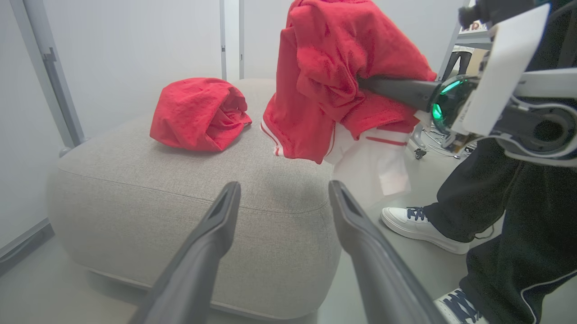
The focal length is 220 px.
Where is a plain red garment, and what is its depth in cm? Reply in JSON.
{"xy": [201, 118], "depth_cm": 35.8}
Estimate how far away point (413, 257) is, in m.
0.659
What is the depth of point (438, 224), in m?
0.659
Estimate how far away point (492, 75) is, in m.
0.123
